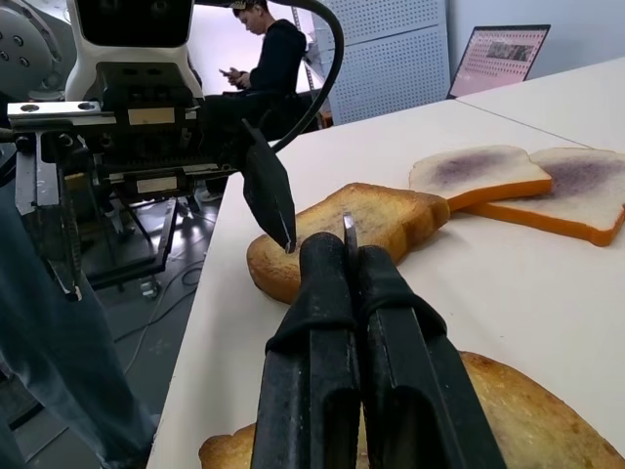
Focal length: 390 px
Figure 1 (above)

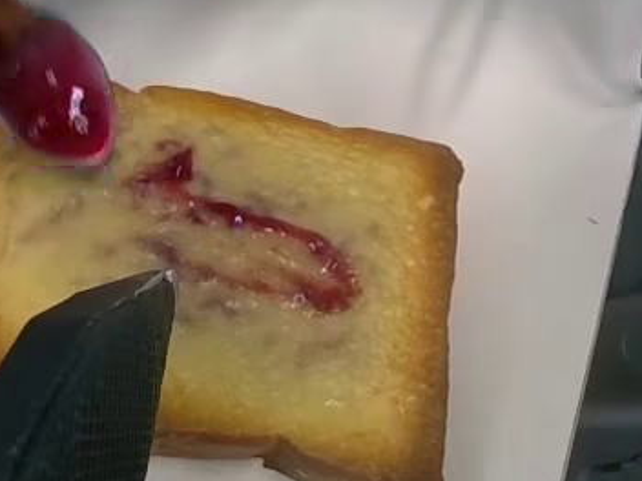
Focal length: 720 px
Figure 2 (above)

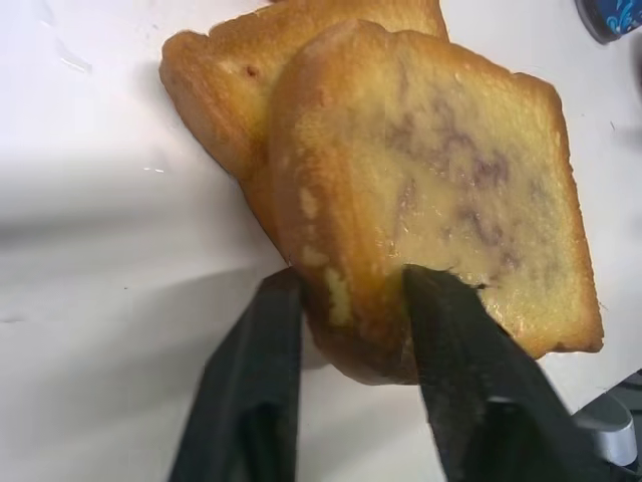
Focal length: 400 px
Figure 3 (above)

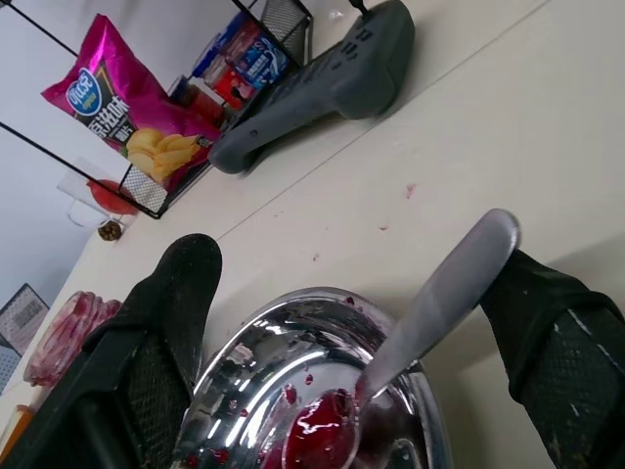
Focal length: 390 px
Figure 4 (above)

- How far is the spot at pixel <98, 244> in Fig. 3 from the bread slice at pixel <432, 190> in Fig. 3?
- 8.8 cm
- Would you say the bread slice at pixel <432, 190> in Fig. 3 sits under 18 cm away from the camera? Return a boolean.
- true
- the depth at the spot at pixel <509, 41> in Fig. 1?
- 94.6 cm
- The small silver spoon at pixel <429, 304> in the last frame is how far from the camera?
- 8.8 cm
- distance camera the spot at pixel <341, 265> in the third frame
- 8.6 cm
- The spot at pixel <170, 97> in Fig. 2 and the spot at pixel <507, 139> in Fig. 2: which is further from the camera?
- the spot at pixel <507, 139> in Fig. 2
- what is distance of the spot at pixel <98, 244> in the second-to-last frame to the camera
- 9.8 cm
